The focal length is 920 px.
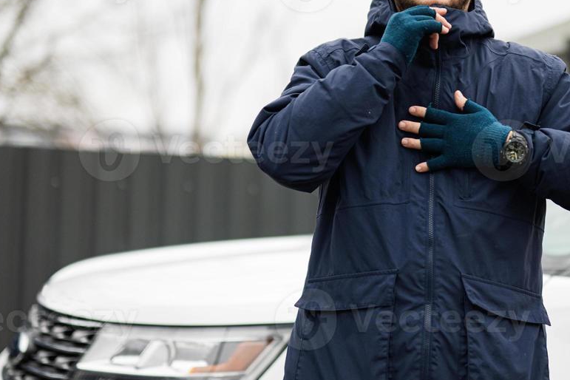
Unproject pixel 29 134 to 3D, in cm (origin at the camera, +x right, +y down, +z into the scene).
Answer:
(-385, -84, 1421)

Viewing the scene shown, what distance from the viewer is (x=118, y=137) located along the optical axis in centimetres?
700

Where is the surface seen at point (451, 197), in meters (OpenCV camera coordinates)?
(0.34, 0.02, 1.86)

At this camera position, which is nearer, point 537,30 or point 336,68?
point 336,68

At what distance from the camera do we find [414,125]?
188cm

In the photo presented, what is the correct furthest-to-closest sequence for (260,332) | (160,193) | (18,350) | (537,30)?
(537,30) > (160,193) > (18,350) > (260,332)

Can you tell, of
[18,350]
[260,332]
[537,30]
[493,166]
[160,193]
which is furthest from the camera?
[537,30]

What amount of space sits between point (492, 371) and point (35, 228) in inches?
172

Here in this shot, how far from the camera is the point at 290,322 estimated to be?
257 cm

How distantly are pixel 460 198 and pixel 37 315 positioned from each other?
6.27ft

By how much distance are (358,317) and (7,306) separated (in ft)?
13.8

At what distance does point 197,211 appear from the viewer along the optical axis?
6.11 meters

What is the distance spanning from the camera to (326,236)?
199 cm

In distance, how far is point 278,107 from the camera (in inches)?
77.8

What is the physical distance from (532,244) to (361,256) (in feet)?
1.26

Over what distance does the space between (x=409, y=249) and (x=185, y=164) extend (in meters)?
4.33

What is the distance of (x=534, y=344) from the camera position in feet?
6.14

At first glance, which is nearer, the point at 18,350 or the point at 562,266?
the point at 562,266

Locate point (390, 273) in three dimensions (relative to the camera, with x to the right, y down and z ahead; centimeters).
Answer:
(21, 17, 182)

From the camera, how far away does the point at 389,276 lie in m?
1.82

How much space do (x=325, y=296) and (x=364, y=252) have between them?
0.12m

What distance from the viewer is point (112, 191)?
19.3 feet

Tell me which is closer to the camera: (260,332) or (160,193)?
(260,332)
